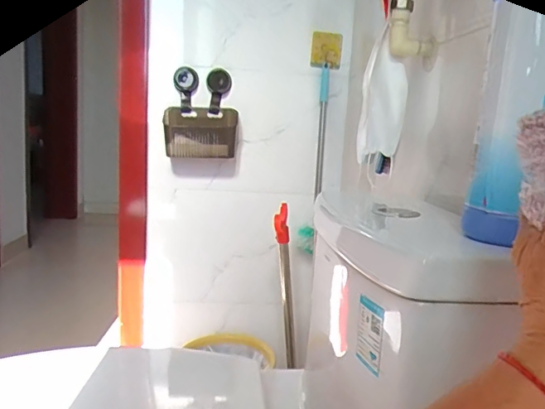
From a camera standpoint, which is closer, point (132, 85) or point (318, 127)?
point (132, 85)

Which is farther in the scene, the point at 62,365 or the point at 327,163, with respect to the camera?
the point at 327,163

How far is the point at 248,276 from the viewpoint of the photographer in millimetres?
1310

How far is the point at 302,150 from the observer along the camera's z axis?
1279 millimetres

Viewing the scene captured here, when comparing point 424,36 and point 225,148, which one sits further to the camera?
point 225,148

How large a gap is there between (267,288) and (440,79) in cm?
75.9

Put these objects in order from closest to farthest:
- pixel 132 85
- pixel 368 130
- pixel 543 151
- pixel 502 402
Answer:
pixel 502 402, pixel 543 151, pixel 368 130, pixel 132 85

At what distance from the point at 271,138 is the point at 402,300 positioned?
90.4 centimetres

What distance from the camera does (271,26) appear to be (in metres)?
1.214

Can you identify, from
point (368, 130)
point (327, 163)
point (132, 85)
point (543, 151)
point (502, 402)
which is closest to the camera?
point (502, 402)

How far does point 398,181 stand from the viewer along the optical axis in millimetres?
798

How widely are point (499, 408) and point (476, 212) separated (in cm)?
26.0

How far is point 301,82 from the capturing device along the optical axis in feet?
4.128

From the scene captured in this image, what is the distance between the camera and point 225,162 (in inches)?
48.61

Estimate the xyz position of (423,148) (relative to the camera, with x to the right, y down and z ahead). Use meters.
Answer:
(0.252, -0.093, 0.801)

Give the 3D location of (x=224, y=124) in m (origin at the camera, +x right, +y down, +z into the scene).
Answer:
(-0.116, -0.194, 1.169)

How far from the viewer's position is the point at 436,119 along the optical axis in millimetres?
793

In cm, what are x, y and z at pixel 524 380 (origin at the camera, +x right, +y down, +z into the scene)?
(11.1, 7.8, 21.2)

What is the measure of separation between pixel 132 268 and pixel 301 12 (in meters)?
0.801

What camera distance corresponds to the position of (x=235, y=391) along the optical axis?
121.0 cm

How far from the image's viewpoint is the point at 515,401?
211 mm

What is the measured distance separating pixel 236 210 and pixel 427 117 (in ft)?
2.073

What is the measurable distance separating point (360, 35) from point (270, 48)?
0.758 feet
